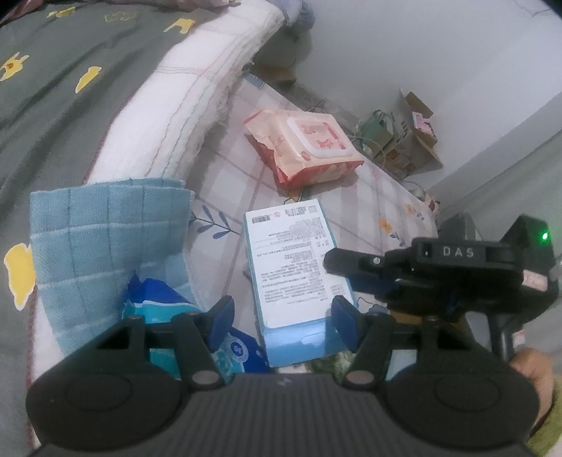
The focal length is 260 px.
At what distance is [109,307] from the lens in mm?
127

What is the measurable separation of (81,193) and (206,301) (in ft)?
0.457

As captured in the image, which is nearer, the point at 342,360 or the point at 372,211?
the point at 342,360

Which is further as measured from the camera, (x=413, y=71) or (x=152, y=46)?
(x=413, y=71)

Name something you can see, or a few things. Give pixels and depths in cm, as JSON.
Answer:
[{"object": "pack", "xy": [295, 278], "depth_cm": 17.6}, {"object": "white quilt", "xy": [182, 105], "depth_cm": 22.2}]

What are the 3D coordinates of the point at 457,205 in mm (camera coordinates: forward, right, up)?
(1471, 1171, 219)

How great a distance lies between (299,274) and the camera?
177 millimetres

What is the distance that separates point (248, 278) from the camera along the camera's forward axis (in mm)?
256

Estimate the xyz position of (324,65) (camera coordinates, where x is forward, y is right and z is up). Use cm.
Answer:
(140.8, 26.4, 111.6)

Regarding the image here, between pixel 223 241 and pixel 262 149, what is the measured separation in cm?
14.3

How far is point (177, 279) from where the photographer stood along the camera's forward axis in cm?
19.8

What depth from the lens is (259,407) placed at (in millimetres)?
49

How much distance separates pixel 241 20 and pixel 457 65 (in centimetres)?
154.1

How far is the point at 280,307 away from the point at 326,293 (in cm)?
3.2

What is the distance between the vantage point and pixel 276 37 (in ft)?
4.188

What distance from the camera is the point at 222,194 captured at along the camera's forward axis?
0.278 meters

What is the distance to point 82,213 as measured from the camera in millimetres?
122

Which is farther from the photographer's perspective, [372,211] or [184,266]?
[372,211]
